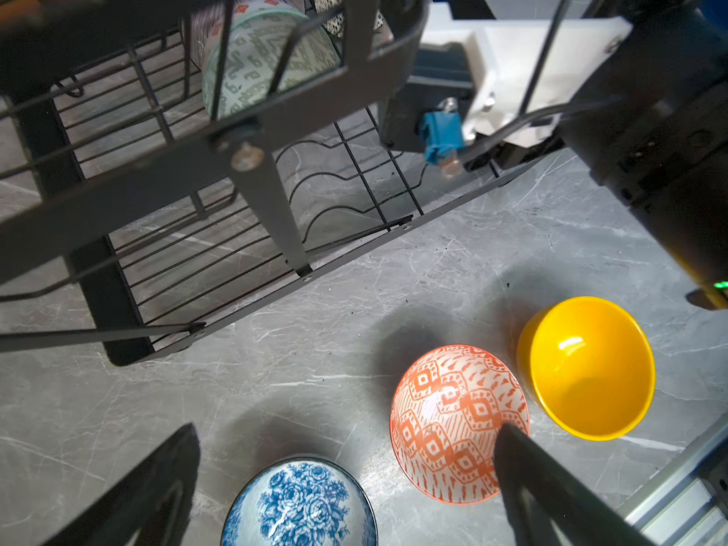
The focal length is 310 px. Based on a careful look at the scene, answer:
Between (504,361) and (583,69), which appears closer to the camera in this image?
(583,69)

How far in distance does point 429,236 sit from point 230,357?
231mm

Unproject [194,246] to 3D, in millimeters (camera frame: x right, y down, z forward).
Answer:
(-170, -25, 298)

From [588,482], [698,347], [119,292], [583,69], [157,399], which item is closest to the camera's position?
[583,69]

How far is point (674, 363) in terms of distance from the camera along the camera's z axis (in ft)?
1.120

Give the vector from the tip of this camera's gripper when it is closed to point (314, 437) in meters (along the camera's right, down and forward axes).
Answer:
(-0.043, 0.098, 0.199)

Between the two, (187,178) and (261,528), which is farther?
(261,528)

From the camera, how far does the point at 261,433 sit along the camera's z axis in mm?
289

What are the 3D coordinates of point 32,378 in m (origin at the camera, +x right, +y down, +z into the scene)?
(-0.308, 0.092, 0.270)

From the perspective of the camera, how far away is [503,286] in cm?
33.0

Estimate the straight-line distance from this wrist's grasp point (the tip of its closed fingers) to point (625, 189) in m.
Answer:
0.149

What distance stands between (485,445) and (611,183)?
23.1 cm

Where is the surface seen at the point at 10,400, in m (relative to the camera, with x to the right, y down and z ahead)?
(-0.325, 0.109, 0.267)

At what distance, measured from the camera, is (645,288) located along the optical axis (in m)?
0.347

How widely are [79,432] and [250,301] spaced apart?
187mm

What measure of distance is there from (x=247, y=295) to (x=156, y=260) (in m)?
0.095

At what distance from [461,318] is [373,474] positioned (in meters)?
0.166

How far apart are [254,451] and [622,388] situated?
13.42 inches

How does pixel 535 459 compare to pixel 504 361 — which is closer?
pixel 535 459

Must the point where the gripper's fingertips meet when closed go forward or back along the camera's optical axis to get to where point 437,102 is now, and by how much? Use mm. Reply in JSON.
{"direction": "forward", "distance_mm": 22}

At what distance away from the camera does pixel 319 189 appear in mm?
317

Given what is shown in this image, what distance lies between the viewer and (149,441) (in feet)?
0.907

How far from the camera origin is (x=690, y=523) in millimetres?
326

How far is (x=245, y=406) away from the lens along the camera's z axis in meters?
0.289

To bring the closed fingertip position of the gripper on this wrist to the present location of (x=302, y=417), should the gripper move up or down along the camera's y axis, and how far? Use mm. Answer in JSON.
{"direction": "down", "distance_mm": 80}

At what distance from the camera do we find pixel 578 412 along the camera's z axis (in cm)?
29.4

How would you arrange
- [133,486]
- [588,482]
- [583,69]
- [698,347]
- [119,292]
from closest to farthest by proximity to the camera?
1. [133,486]
2. [583,69]
3. [119,292]
4. [588,482]
5. [698,347]
